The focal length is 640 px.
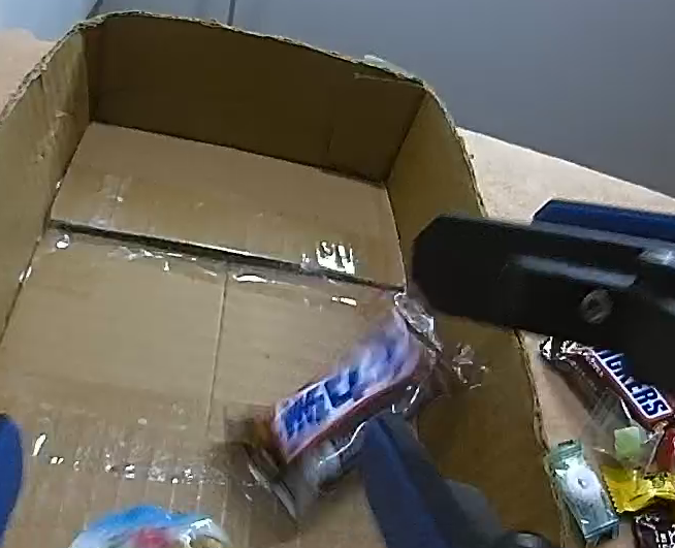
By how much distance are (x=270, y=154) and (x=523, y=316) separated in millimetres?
223

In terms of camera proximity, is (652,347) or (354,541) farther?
(354,541)

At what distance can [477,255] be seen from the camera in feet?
0.361

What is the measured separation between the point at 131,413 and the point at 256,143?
0.518ft

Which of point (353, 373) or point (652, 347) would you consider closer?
point (652, 347)

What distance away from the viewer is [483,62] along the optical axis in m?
0.786

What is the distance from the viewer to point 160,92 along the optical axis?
28.1 cm

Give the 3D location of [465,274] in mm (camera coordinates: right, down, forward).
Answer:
(23, 0, 112)

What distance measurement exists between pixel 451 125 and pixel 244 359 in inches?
5.15

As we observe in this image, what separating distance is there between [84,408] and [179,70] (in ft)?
0.537

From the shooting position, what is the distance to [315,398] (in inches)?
7.26

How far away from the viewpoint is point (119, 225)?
0.793ft

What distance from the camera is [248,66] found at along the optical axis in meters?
0.278

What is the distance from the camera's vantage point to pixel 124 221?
0.244 m

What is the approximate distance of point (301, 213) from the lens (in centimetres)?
28.4

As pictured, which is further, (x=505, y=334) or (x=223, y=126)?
(x=223, y=126)

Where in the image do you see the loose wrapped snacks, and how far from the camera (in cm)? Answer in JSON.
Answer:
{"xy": [623, 472], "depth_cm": 24.4}

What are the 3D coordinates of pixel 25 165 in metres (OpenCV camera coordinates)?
(-0.109, -0.039, 0.203)
